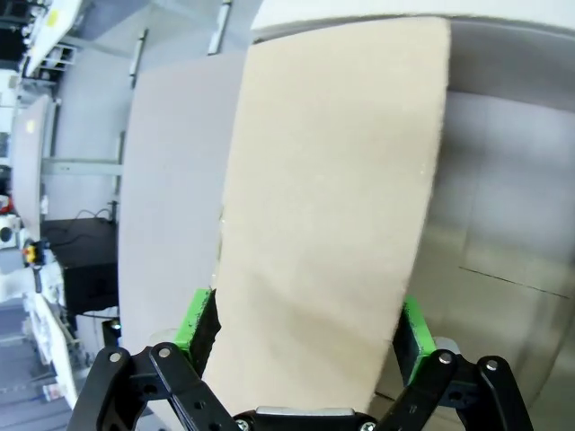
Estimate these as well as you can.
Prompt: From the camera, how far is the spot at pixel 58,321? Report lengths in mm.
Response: The spot at pixel 58,321 sits about 1282 mm away.

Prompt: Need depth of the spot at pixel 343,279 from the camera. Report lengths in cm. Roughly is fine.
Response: Its depth is about 13 cm.

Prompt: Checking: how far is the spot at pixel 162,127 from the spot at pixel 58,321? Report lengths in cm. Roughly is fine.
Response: About 144 cm apart.

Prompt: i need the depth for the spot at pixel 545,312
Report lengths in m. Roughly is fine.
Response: I'd estimate 0.16 m.

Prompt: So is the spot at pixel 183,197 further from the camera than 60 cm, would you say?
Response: No

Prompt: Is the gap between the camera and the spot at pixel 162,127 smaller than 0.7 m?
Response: Yes

